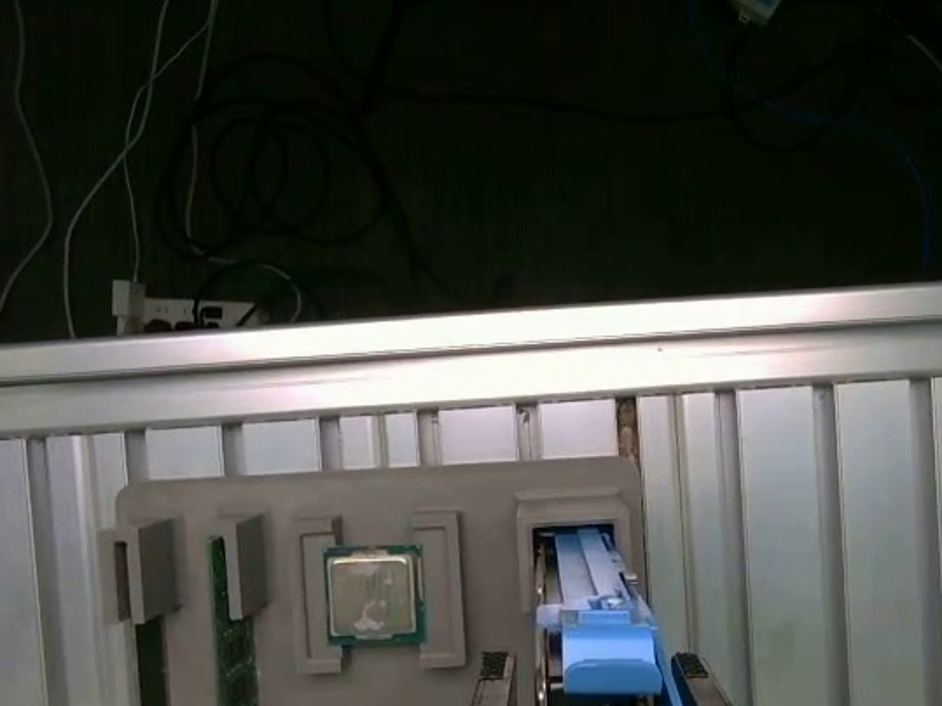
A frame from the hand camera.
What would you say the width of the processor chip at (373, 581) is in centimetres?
3.5 cm
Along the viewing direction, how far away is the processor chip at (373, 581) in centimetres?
26.0 cm
